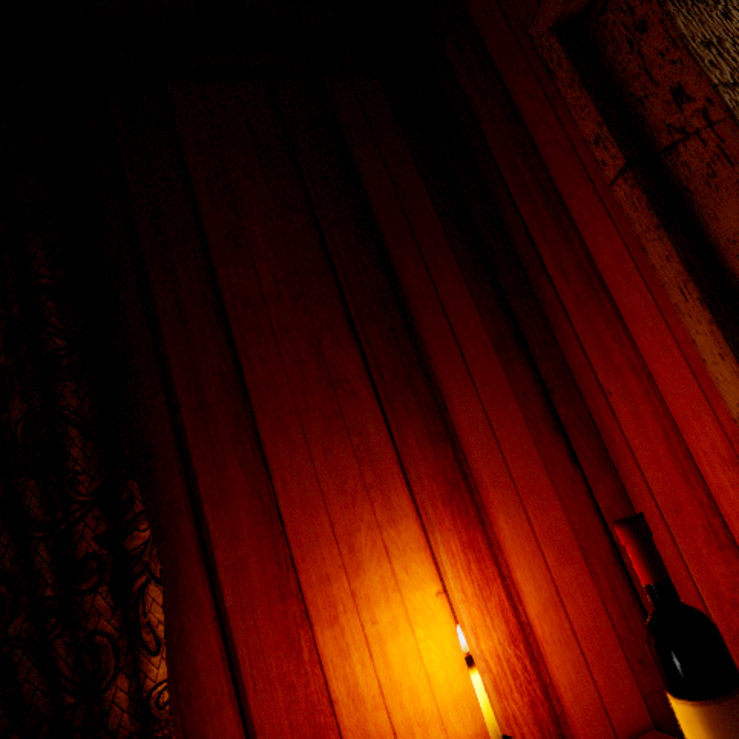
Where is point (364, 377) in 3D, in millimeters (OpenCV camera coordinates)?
(-11, 23, 1227)

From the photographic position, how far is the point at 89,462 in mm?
889

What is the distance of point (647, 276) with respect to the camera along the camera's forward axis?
1058 mm

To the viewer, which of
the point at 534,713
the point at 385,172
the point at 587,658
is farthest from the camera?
the point at 385,172

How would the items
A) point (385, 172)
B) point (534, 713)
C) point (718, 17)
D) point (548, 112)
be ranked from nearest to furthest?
point (718, 17) → point (534, 713) → point (548, 112) → point (385, 172)

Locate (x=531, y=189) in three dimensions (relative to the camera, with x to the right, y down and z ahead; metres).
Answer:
(0.45, -0.50, 1.37)

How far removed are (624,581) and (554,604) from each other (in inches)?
8.1

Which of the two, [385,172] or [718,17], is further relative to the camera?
[385,172]

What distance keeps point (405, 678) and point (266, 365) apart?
756mm

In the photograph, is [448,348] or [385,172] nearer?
[448,348]

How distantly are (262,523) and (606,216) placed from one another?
104 cm

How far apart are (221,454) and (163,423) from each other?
14 centimetres

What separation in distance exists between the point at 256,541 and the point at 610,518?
870mm

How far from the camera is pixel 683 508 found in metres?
1.07

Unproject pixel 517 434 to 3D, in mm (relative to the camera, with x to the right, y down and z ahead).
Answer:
(385, 170, 1241)

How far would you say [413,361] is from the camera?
4.17 ft

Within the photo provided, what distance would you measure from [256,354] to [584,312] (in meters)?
0.84

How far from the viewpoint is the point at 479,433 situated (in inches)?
48.1

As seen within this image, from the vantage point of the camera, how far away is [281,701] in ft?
3.00

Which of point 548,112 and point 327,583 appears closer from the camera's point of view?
point 327,583

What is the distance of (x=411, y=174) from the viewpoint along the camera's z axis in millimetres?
1534

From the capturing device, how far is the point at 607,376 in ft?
4.01

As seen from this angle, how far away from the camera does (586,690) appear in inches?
39.9
